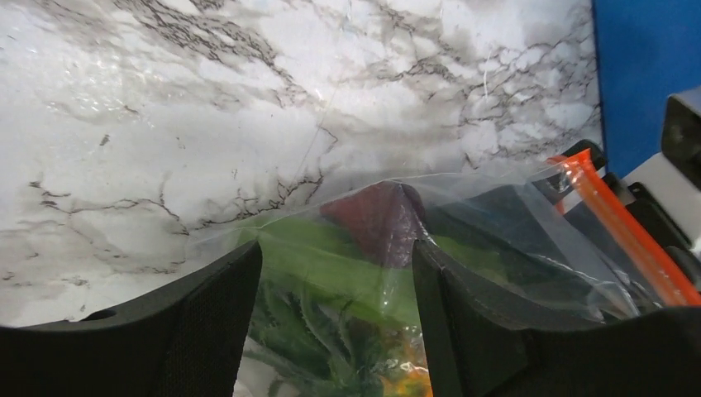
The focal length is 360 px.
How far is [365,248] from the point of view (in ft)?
0.73

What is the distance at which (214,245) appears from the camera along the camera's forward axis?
213 millimetres

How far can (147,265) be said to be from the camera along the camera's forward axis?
198 mm

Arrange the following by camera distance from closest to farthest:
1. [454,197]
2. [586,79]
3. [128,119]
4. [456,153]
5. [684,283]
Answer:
[684,283], [128,119], [454,197], [456,153], [586,79]

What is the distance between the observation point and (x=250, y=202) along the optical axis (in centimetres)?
21.8

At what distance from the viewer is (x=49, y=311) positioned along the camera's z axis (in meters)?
0.18

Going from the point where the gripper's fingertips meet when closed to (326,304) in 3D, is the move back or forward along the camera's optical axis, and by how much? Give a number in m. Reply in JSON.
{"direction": "forward", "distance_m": 0.061}

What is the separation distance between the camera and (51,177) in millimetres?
169

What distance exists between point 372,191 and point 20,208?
18.2 cm

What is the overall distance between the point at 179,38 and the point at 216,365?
6.38 inches

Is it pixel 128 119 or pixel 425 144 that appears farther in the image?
pixel 425 144

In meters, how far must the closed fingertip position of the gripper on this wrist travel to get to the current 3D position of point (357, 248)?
0.07

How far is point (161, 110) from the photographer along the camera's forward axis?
18.5cm

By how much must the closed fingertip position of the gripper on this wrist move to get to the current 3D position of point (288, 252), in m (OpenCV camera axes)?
(-0.031, 0.011, 0.064)

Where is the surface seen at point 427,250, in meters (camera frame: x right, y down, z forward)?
(0.027, 0.018, 0.133)

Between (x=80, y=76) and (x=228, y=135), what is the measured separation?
0.07 meters

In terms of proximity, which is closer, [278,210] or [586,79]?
[278,210]

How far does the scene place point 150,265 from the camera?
0.20 m

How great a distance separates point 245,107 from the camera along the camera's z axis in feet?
0.67

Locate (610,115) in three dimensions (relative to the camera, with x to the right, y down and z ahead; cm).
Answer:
(26.3, -9.0, 36.3)

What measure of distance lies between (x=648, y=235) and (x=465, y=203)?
0.310ft

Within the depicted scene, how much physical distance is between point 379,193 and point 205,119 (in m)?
0.11

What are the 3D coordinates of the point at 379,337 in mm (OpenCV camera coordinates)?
(15, 80, 214)

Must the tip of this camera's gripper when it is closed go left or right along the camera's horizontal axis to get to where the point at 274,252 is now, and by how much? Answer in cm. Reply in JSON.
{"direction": "left", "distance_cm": 4.0}

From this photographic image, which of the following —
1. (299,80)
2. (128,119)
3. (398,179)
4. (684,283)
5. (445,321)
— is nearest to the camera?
(445,321)

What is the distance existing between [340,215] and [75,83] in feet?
0.50
